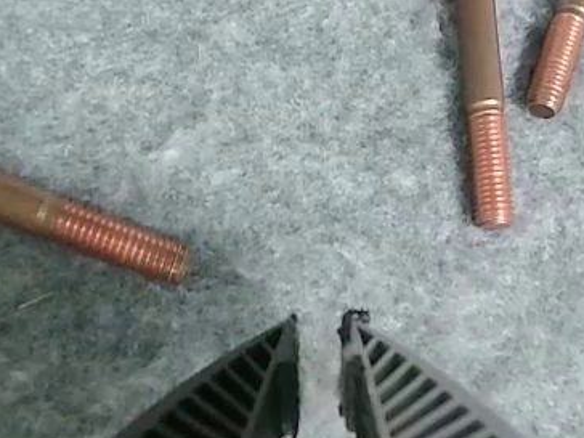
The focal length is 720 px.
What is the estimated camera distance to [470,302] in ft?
0.54

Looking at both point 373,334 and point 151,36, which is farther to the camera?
point 151,36

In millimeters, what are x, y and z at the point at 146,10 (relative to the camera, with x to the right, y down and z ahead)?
(-33, -47, 168)

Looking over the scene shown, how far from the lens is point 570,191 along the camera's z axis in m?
0.17

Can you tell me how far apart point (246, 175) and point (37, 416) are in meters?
0.06

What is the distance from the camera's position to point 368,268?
162 mm

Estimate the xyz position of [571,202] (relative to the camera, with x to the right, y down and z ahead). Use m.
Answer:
(0.069, -0.004, 0.174)

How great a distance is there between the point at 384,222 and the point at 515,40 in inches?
2.44

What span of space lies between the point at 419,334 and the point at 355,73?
64mm

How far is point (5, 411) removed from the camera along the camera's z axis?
0.14 meters

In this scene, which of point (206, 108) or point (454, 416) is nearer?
point (454, 416)

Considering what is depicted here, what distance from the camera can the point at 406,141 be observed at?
0.17 meters

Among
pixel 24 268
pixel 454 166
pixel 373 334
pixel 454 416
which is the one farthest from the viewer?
pixel 454 166

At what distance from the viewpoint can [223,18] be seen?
6.71 inches

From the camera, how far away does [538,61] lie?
0.18m

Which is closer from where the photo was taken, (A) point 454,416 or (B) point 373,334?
(A) point 454,416

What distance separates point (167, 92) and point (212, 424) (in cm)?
8.4

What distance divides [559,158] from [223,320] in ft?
0.30

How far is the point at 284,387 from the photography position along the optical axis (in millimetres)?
118

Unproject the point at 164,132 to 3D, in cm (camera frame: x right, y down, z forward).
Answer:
(-2.8, -1.9, 16.1)

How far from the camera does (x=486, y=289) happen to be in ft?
0.54

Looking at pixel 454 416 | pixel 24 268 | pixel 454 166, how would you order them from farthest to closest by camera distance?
pixel 454 166, pixel 24 268, pixel 454 416

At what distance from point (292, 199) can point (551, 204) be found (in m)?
0.06
